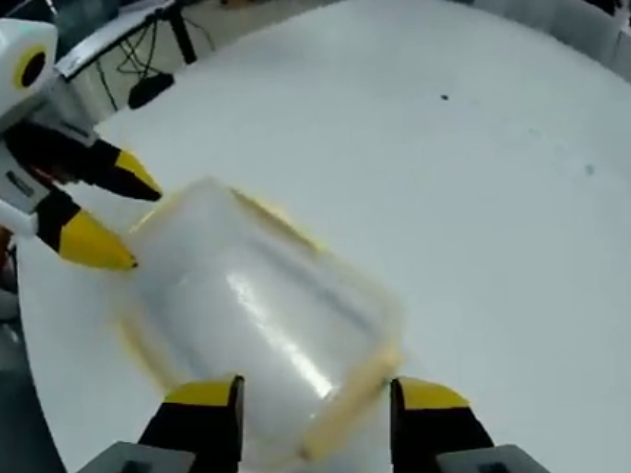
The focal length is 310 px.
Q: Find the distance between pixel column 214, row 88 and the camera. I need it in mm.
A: 441 mm
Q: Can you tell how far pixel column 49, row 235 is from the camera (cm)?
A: 12.6 cm
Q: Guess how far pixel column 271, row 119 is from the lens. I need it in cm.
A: 35.6 cm
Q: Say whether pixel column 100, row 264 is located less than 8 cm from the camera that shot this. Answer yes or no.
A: no
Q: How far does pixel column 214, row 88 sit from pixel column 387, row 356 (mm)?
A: 459 mm
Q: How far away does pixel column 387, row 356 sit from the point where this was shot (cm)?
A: 17.4 cm
